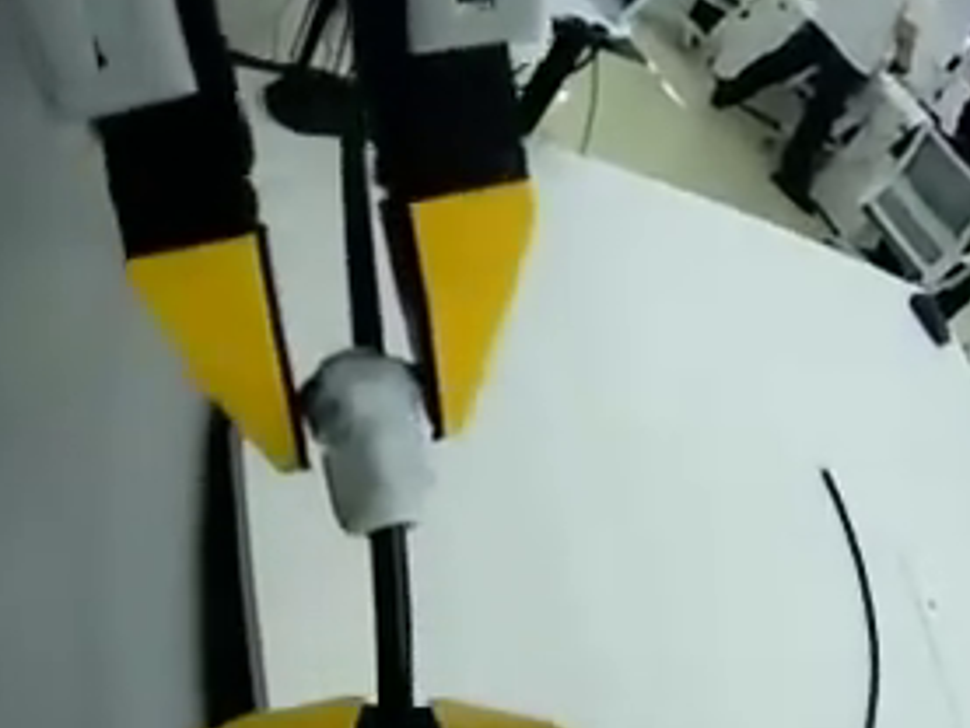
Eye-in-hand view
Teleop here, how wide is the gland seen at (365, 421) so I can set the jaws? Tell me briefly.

That'd be about 2 cm.

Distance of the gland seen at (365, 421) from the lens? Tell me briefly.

That's 12 cm.

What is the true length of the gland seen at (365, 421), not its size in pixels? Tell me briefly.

Roughly 3 cm at its longest.

